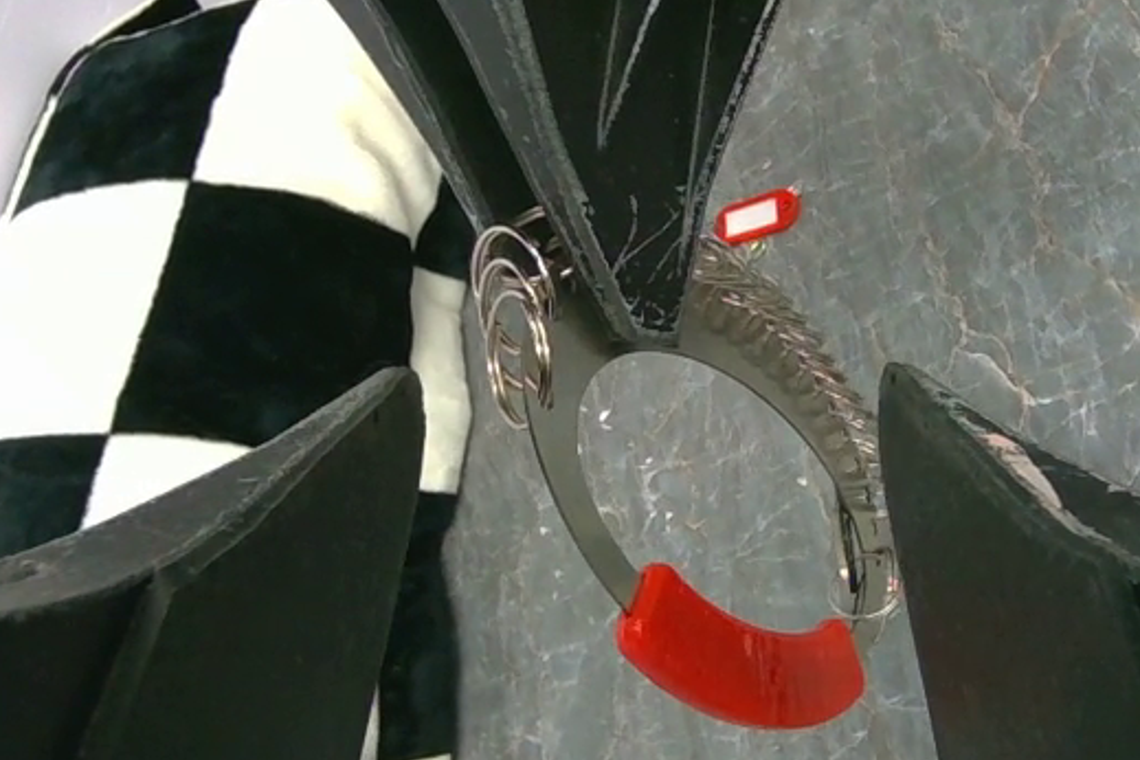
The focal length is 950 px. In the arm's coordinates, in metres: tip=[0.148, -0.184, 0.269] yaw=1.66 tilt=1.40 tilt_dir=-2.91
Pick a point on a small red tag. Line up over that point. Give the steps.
Small red tag: pixel (763, 214)
Where the gripper would land: (1117, 581)
Error right in the picture ≈ -0.131 m
Error up in the picture ≈ 0.193 m
Picture right, in the arm's axes = (cos(yaw), sin(yaw)) = (cos(1.66), sin(1.66)) = (-0.089, 0.996)
Picture up, in the arm's axes = (-sin(yaw), cos(yaw)) = (-0.996, -0.089)
Move = error right · picture right + error up · picture up = -0.131 · (-0.089, 0.996) + 0.193 · (-0.996, -0.089) = (-0.181, -0.148) m
Target = tip + move = (0.148, -0.184) + (-0.181, -0.148) = (-0.033, -0.332) m
Distance to move = √((-0.181)² + (-0.148)²) = 0.234 m
Lined up before the move (within 0.02 m)? 0.234 ≥ 0.02, so no
